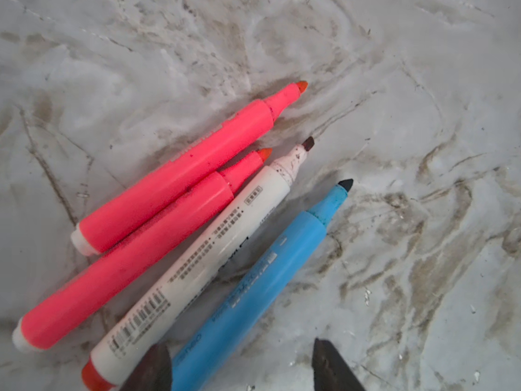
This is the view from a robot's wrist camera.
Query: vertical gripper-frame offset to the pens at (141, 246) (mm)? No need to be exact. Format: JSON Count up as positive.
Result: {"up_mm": 8}
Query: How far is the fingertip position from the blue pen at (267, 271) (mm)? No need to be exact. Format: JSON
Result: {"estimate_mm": 39}
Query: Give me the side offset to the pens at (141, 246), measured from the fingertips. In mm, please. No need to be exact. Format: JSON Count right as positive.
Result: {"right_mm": -42}
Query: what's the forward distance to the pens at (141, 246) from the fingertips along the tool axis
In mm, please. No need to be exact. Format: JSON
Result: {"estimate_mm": 40}
